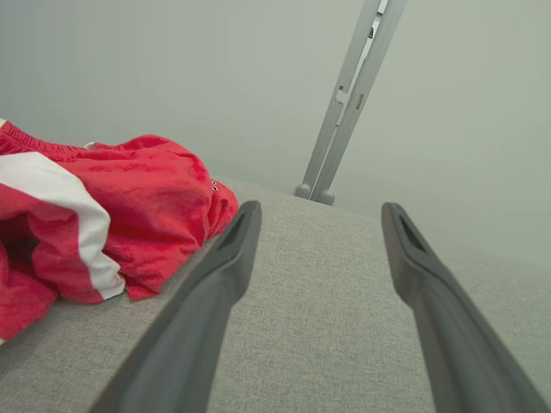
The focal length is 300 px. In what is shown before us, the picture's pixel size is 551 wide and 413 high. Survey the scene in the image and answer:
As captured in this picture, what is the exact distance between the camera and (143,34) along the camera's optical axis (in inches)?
25.47

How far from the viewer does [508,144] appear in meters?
0.699

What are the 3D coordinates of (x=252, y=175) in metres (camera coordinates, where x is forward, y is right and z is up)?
(0.802, -0.058, 0.082)

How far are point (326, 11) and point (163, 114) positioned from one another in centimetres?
43.3

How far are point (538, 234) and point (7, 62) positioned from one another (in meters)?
1.463

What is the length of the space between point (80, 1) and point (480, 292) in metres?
0.882

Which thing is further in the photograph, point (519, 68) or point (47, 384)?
point (519, 68)

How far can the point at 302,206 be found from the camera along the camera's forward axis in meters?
0.448

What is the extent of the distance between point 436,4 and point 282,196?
0.528m

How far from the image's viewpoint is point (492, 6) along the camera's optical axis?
1.819 feet

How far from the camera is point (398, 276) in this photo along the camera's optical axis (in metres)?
0.083

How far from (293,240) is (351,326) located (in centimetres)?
12.2

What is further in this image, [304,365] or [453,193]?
[453,193]

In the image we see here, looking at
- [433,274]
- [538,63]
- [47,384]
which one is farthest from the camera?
[538,63]

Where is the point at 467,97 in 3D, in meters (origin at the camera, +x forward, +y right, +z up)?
(0.654, 0.453, 0.258)

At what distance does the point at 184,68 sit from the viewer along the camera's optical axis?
677 millimetres

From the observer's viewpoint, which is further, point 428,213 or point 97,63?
point 428,213

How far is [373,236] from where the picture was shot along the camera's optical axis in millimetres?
423

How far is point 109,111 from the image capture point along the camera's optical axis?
0.739 metres

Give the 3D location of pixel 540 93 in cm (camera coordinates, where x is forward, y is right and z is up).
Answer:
(62.9, 63.3, 27.0)

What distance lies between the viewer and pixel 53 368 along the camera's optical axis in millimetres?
201

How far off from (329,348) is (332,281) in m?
0.078

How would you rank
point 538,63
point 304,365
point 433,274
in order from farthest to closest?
point 538,63
point 304,365
point 433,274
